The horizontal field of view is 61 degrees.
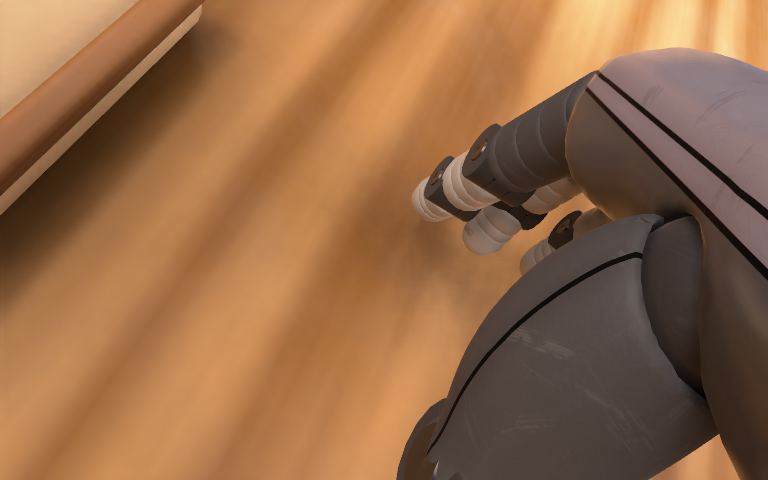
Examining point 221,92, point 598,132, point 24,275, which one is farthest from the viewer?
point 221,92

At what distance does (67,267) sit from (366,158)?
0.339ft

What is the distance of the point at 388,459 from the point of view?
18.2 cm

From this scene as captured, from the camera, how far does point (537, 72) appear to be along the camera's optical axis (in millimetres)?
303

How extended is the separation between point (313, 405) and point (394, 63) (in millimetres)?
140

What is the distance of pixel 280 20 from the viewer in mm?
232

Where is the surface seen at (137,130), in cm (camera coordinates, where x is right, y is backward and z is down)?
(-7.0, -18.5, -3.1)

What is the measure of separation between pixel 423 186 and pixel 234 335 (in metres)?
0.071

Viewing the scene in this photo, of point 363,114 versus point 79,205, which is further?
point 363,114

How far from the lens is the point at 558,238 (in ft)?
0.647

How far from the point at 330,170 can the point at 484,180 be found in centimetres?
6.9

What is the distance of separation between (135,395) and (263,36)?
0.424 ft

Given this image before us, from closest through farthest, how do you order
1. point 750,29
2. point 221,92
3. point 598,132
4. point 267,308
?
1. point 598,132
2. point 267,308
3. point 221,92
4. point 750,29

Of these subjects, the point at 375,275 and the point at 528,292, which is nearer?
the point at 528,292

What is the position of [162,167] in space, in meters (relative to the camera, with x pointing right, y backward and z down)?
(-0.063, -0.184, -0.021)

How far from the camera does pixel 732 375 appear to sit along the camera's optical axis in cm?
6.0

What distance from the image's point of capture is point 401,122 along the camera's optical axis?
9.52 inches

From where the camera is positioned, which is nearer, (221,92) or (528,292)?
(528,292)

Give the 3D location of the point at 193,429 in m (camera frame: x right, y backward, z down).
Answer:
(-0.047, -0.158, 0.046)

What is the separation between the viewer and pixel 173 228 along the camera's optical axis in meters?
0.178

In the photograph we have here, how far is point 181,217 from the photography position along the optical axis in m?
0.180

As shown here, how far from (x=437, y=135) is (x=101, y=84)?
128 mm

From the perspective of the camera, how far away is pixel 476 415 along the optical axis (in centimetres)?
8.7
